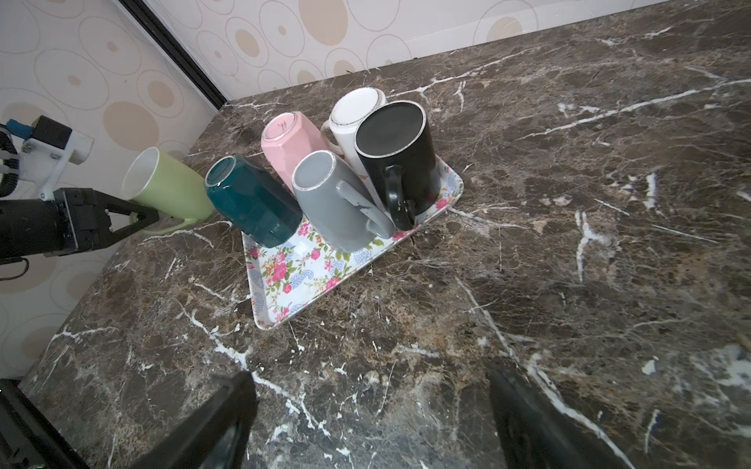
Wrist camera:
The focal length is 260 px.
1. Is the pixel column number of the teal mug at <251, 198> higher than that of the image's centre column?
no
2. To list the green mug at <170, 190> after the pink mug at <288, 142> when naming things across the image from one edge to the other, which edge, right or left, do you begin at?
right
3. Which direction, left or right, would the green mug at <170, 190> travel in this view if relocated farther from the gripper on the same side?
left
